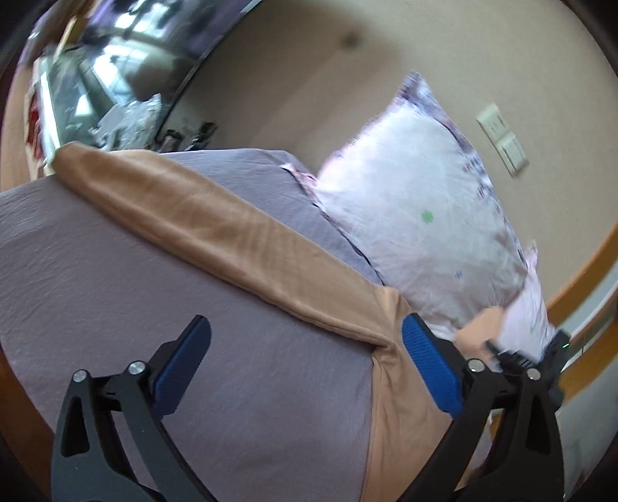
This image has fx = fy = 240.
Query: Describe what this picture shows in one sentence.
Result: A black gripper with blue pads is held over a bed with a grey-purple sheet, a long piece of tan fabric lying across it, and a pale patterned pillow against the wall.
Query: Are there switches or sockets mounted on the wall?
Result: Yes, there are.
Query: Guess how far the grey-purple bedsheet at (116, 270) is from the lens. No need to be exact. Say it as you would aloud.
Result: Eleven centimetres.
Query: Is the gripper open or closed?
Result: It is open.
